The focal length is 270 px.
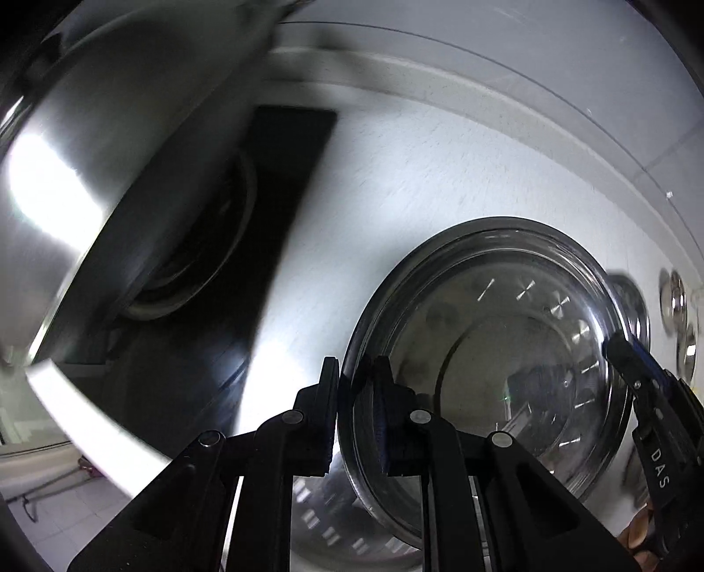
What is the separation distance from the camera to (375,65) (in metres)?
0.238

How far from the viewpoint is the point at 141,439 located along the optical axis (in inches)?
6.99

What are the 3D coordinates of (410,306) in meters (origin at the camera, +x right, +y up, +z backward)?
(0.034, -0.007, -0.148)

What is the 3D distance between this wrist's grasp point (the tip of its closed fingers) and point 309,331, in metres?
0.082

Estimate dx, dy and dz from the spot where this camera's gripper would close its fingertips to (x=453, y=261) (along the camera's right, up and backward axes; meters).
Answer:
(0.060, 0.053, -0.018)

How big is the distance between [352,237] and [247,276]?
0.092m

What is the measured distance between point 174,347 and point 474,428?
0.786ft

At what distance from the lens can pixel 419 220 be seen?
0.227 m

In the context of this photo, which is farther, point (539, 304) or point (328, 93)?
point (328, 93)

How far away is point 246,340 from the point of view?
20.2 centimetres

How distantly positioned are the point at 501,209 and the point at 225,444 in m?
0.291

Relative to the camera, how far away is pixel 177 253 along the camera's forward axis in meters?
0.204

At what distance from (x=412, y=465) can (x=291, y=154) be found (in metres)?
0.257

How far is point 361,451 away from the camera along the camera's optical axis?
12.2 centimetres

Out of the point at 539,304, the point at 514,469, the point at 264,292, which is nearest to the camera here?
the point at 514,469

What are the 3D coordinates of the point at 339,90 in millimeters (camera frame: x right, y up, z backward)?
(-13, 239, -250)

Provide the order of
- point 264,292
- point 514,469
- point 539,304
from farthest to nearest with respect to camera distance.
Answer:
point 264,292
point 539,304
point 514,469

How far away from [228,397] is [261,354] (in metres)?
0.049

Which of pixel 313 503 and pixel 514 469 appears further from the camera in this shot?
pixel 313 503

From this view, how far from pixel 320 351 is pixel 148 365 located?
165 mm

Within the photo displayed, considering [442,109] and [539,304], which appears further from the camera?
[442,109]

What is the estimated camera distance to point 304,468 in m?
0.069

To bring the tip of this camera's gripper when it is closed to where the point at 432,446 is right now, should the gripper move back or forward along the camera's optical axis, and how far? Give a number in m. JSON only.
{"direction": "back", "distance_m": 0.064}

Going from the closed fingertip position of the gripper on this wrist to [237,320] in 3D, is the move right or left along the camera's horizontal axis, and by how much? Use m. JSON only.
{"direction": "left", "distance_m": 0.091}

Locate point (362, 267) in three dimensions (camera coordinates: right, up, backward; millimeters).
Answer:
(10, 21, -216)

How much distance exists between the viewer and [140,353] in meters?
0.190

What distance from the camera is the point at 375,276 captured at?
0.216 meters
